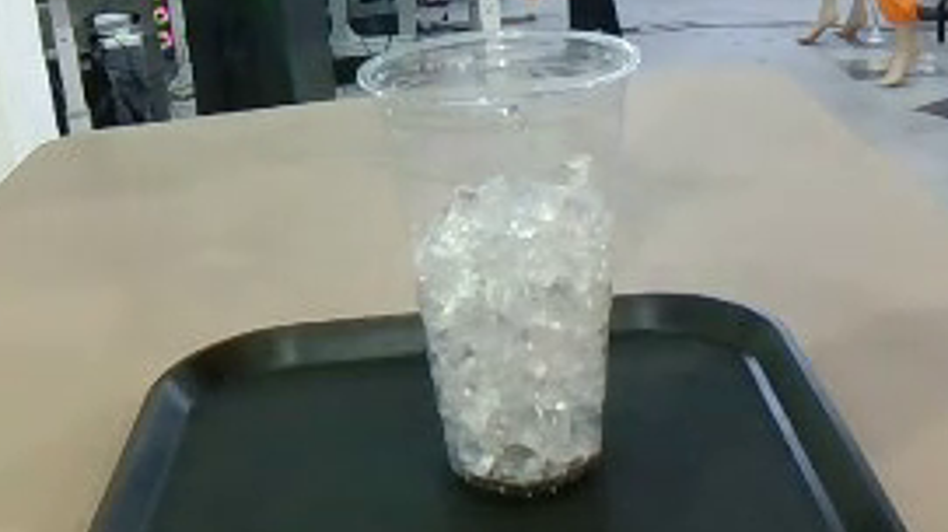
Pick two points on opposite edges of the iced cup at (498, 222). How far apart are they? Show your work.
True size ≈ 15.2 cm
Endpoints: (498, 36), (498, 491)
Apparent size = 491 − 36 = 455 px
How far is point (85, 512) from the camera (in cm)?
44.8
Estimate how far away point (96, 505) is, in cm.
45.4
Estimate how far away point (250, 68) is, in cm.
316.1
